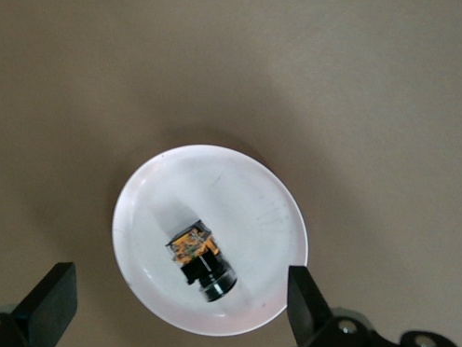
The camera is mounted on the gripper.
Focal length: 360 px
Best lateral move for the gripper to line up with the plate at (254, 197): right.
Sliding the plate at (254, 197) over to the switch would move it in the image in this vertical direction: down.
